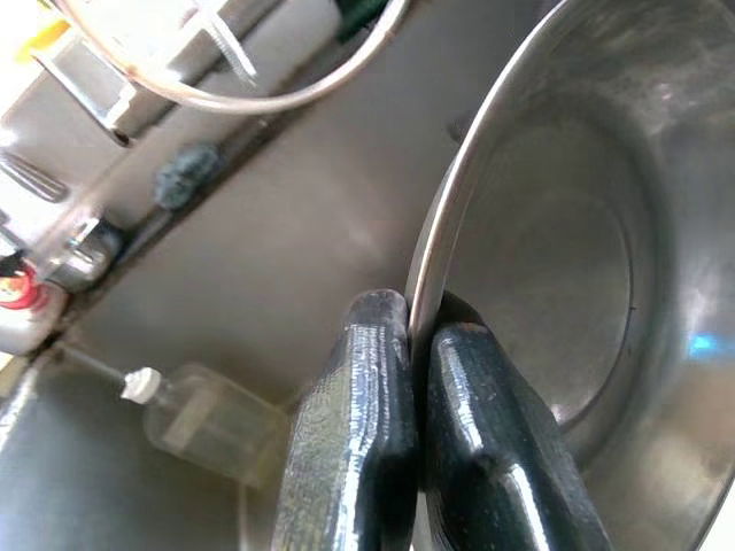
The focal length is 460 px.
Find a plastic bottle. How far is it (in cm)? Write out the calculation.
Position in the image: (200, 418)
Opposite edges: (186, 460), (222, 377)
Apparent span = √((222 − 186)² + (460 − 377)²) = 90 px
True span ≈ 8.0 cm
Depth = focal length × true span / apparent span = 460 × 8.0 / 90 = 40.9 cm
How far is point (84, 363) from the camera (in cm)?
40.7
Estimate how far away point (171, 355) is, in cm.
43.6
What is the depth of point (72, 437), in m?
0.359
